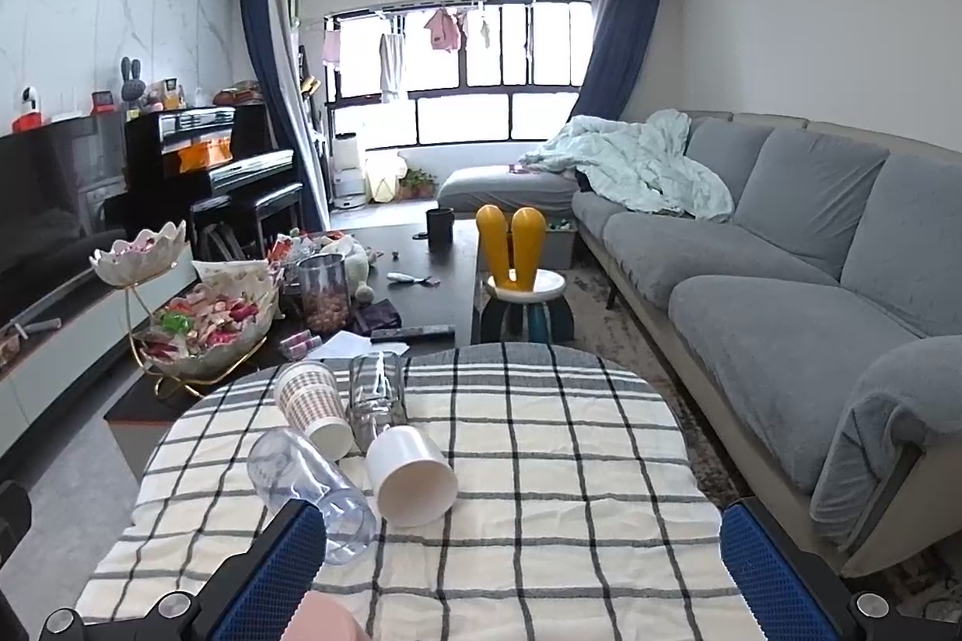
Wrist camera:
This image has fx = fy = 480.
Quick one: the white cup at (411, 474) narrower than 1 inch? no
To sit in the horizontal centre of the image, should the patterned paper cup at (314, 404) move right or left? right
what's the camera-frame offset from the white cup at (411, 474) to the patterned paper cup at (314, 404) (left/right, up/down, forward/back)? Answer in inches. 4.5 inches to the left, then 1.8 inches up, then 3.1 inches forward
